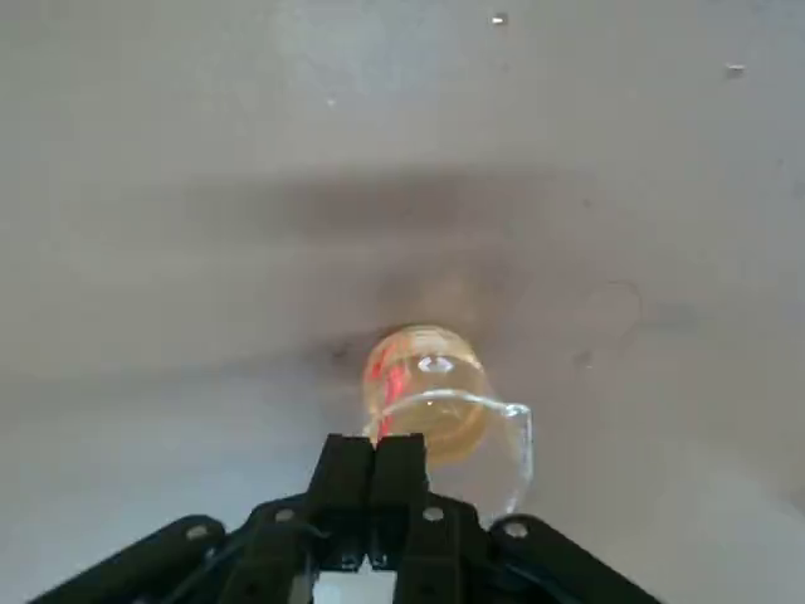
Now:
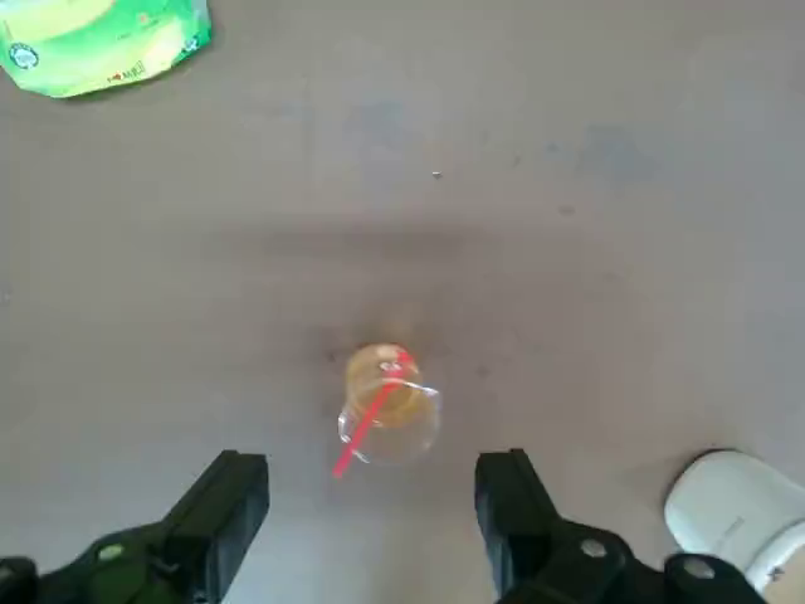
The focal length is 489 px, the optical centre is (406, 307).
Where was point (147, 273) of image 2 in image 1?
[22, 240]
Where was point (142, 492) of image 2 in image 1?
[84, 563]
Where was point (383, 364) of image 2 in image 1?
[422, 361]
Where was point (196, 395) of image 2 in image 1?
[138, 425]
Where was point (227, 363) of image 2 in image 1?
[176, 373]
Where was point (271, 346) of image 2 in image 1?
[241, 343]
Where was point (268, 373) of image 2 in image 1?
[242, 384]
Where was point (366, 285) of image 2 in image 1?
[385, 232]
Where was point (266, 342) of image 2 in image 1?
[232, 338]
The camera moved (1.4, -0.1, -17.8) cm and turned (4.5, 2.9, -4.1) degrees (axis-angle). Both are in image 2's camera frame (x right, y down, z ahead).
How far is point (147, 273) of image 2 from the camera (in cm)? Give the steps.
Same point in image 1: (22, 240)
Lens distortion: small
Corrected for the turn = (22, 240) rotated by (-4.5, -2.9, 4.1) degrees = (-11, 248)
Disparity in x = -11 - 147 = -158 px
Pixels from centre = -11 - 406 = -417 px
Depth = (focal length * move right - pixels from centre * move ahead) / disparity = (489 * 1.4 - (-417) * (-17.8)) / (-158) = (684.6 - 7422.6) / (-158) = -6738 / (-158) = 42.6 cm
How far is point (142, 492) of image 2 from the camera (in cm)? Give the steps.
Same point in image 1: (84, 563)
Lens distortion: small
Corrected for the turn = (84, 563) rotated by (-4.5, -2.9, 4.1) degrees = (11, 598)
Disparity in x = 11 - 142 = -131 px
Pixels from centre = 11 - 406 = -395 px
Depth = (focal length * move right - pixels from centre * move ahead) / disparity = (489 * 1.4 - (-395) * (-17.8)) / (-131) = (684.6 - 7031) / (-131) = -6346.4 / (-131) = 48.4 cm
